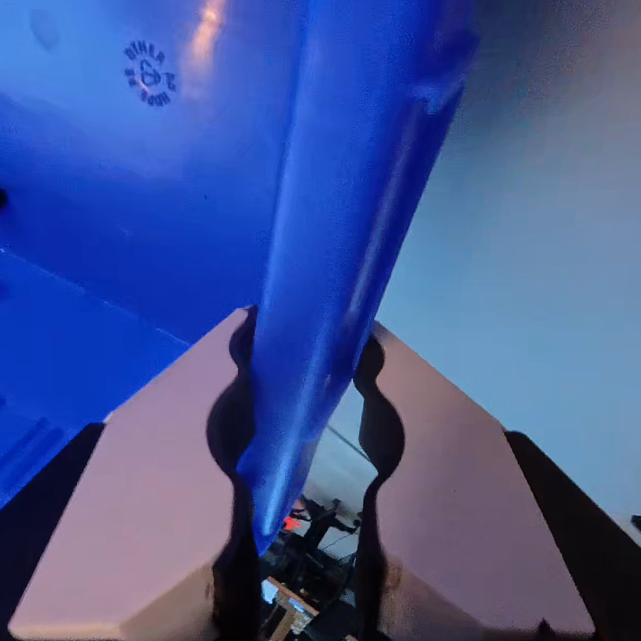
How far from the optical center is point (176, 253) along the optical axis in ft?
0.58

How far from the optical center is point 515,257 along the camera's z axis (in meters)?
0.16

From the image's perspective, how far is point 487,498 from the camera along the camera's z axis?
0.08 m

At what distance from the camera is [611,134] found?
0.397ft

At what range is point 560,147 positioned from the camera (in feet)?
0.43

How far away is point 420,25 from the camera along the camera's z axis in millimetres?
66

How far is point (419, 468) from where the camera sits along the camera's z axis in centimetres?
8.5
